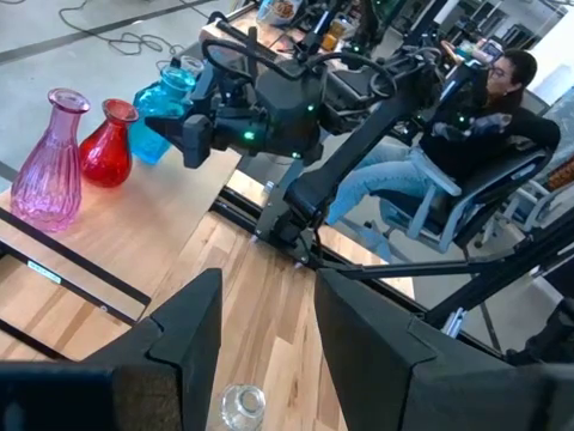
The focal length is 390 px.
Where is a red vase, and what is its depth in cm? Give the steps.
Pixel: (105, 150)
Edges: (101, 184), (113, 99)
Size in pixels = √((113 - 101)² + (184 - 99)²) = 86 px
Physical size ≈ 10.5 cm
Depth = focal length × physical size / size in pixels = 390 × 10.5 / 86 = 47.6 cm
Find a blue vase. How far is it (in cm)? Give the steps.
Pixel: (160, 101)
Edges: (136, 156), (177, 68)
Size in pixels = √((177 - 136)² + (156 - 68)²) = 97 px
Physical size ≈ 13.5 cm
Depth = focal length × physical size / size in pixels = 390 × 13.5 / 97 = 54.3 cm
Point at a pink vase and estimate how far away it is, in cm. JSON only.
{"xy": [47, 183], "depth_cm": 38.3}
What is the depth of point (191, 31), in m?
4.102
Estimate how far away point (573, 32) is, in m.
4.413
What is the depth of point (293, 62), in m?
0.427
